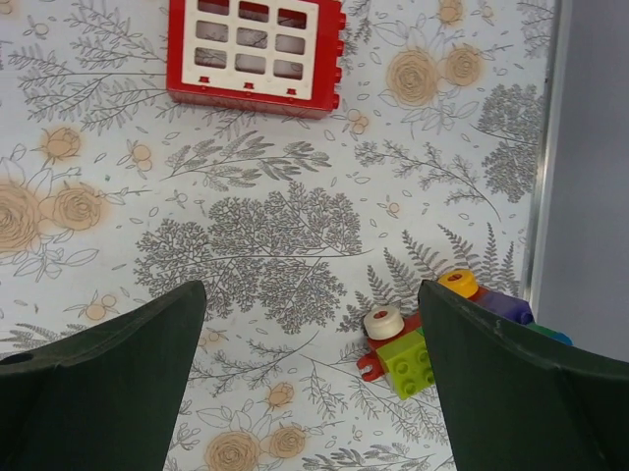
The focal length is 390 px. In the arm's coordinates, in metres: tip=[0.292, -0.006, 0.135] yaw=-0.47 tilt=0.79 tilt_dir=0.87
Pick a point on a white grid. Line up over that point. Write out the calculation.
White grid: at (254, 54)
Spot straight below the gripper: (274, 249)
Gap right in the picture ~ -0.014 m
Gap up in the picture ~ 0.116 m
Picture right, in the arm's axes = (cos(yaw), sin(yaw)) = (cos(-0.47), sin(-0.47)) = (0.892, -0.453)
Picture up, in the arm's axes = (-sin(yaw), cos(yaw)) = (0.453, 0.892)
Move = gap right * picture right + gap up * picture up = -0.014 * (0.892, -0.453) + 0.116 * (0.453, 0.892) = (0.040, 0.110) m
New position = tip + move = (0.292, -0.006) + (0.040, 0.110) = (0.332, 0.104) m
Length of the move = sqrt(0.040**2 + 0.110**2) = 0.117 m
Lined up already (within 0.02 m)? 0.117 >= 0.02, so no
